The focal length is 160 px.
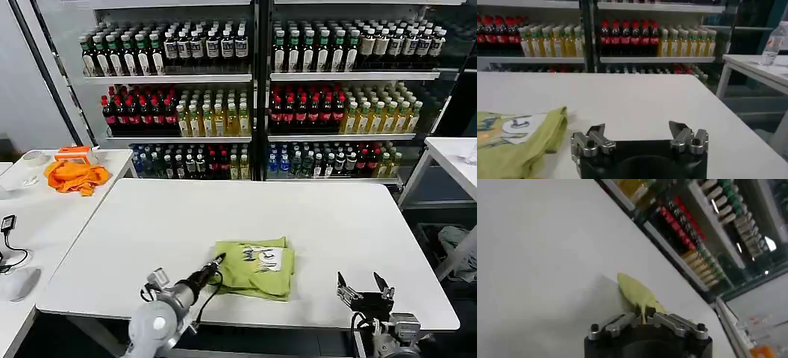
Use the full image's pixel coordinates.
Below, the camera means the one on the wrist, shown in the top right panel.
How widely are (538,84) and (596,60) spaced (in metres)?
0.58

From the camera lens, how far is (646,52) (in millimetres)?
1225

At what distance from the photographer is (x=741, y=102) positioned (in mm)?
1986

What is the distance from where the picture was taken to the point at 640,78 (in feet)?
2.17

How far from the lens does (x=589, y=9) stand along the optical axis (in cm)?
96.6

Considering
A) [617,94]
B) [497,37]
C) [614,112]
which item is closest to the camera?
[614,112]

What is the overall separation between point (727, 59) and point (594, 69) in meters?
0.90

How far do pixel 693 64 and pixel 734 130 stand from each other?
1.19 meters

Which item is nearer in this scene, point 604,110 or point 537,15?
point 604,110

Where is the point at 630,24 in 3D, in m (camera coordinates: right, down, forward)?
(-0.030, -0.489, 1.148)

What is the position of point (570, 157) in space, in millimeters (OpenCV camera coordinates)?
(-120, 120, 300)

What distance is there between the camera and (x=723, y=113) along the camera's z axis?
0.45 m

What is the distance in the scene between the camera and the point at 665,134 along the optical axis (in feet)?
1.20

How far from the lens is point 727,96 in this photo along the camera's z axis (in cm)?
216.6

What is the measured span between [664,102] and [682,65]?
3.306 feet

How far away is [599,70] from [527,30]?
0.56 m

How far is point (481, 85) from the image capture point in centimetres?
56.0

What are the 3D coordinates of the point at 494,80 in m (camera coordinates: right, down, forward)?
(-0.529, -0.046, 0.602)

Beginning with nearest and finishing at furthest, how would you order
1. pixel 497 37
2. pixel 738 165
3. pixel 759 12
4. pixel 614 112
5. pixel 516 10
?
pixel 738 165
pixel 614 112
pixel 497 37
pixel 516 10
pixel 759 12

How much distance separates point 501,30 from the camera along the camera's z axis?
1.06 meters

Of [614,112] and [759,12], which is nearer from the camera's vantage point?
[614,112]

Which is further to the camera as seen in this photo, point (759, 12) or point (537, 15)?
point (759, 12)

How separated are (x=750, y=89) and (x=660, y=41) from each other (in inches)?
73.52
